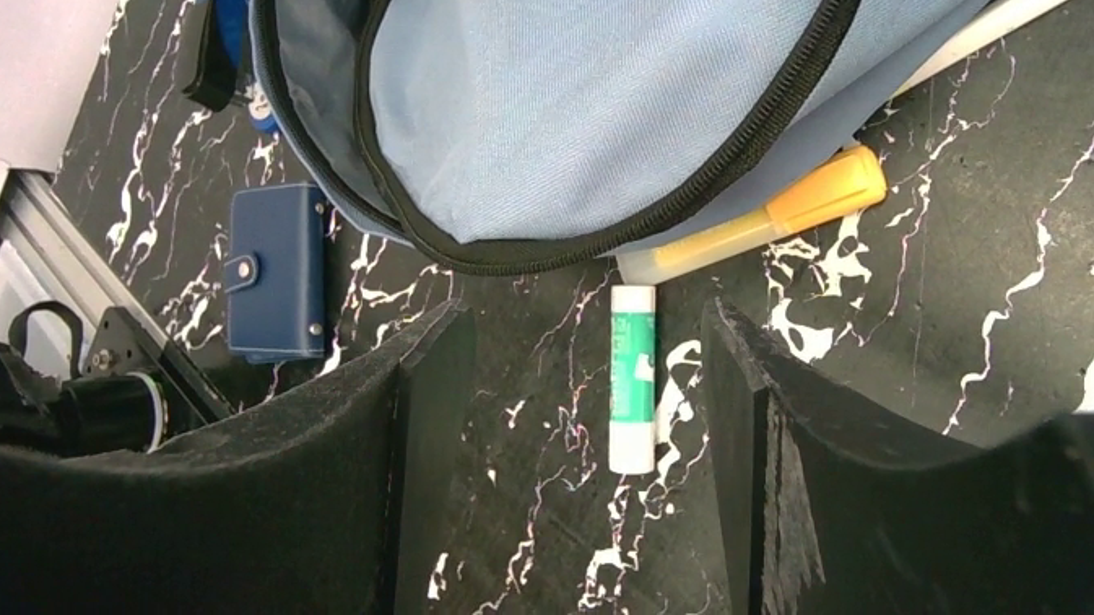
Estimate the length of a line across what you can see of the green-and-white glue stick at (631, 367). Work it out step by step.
Actual size ≈ 8.1 cm
Edges: (631, 287), (631, 474)
Apparent size = 474 - 287 = 187 px
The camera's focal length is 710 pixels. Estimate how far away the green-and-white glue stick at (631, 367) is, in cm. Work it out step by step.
Depth = focal length * actual size / apparent size = 710 * 8.1 / 187 = 30.8 cm
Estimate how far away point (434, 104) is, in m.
0.291
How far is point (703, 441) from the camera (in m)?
0.306
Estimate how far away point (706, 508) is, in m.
0.302
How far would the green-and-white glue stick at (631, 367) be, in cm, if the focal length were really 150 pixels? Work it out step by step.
Depth = focal length * actual size / apparent size = 150 * 8.1 / 187 = 6.5 cm
